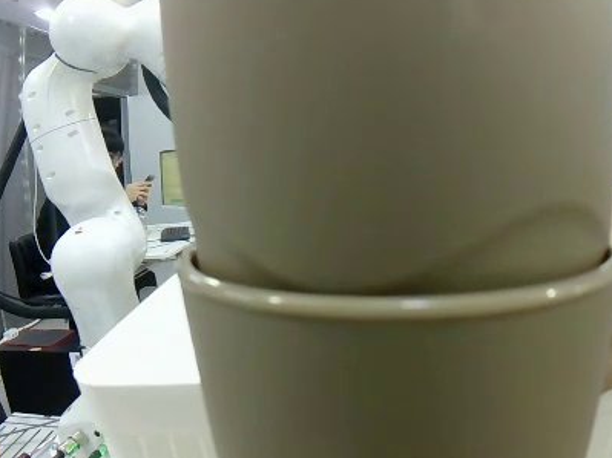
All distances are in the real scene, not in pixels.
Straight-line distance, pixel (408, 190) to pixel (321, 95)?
1.5 cm
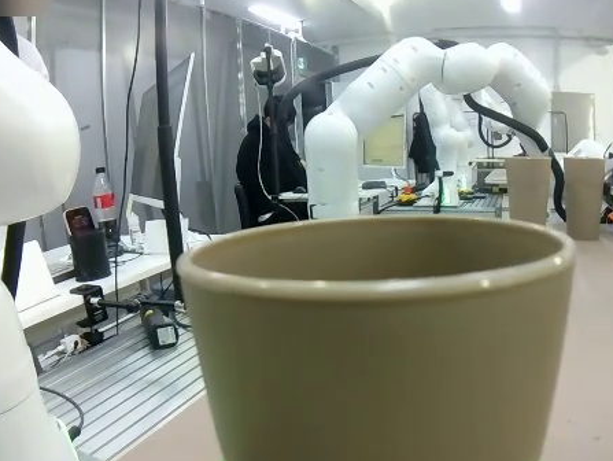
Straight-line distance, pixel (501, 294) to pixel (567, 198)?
94.2 cm
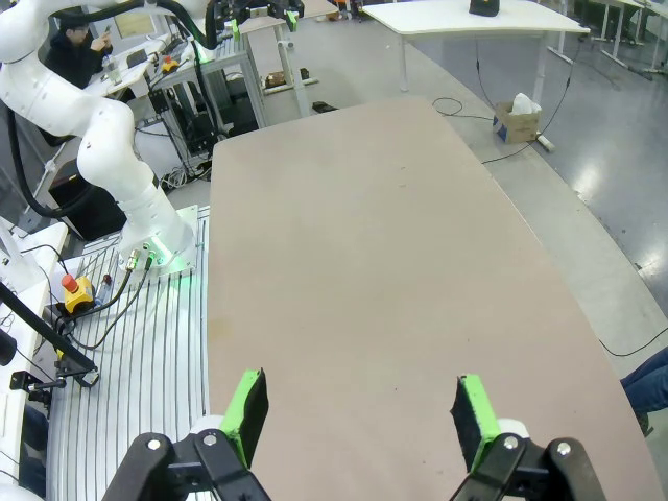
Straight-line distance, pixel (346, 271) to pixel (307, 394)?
21.7 cm
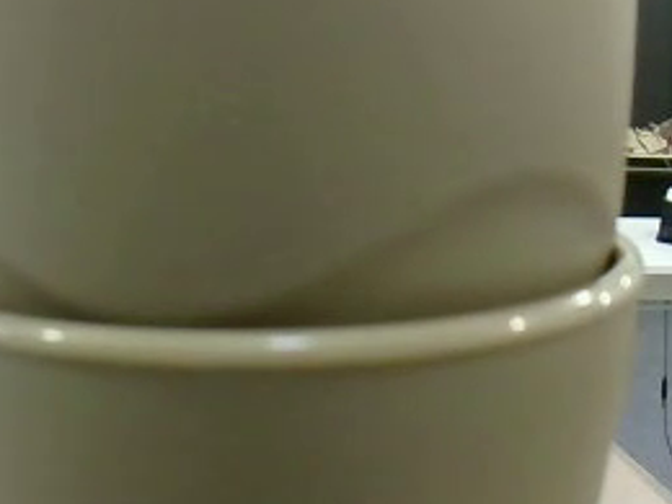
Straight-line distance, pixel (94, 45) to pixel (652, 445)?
341.0 cm
